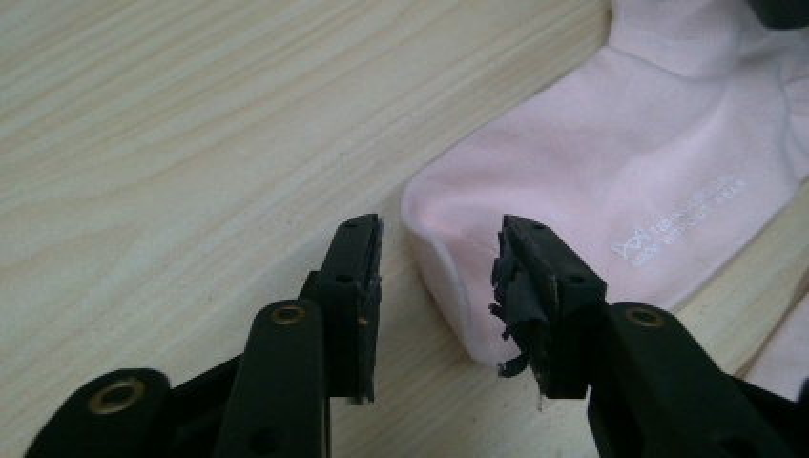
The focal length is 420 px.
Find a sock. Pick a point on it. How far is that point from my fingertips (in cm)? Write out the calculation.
Where the fingertips would meet: pixel (439, 256), depth ≈ 11.4 cm
Sock: pixel (649, 157), depth ≈ 14.0 cm
Forward = object depth - fingertip depth = 14.0 - 11.4 = 2.6 cm
Right of the fingertips ≈ 7.4 cm
Down from the fingertips ≈ -3.2 cm
Straight-line distance = √(forward² + right² + down²) = √(2.6² + 7.4² + (-3.2)²) = 8.5 cm
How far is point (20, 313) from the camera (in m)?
0.119
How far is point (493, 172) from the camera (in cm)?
12.1
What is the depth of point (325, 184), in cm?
13.4
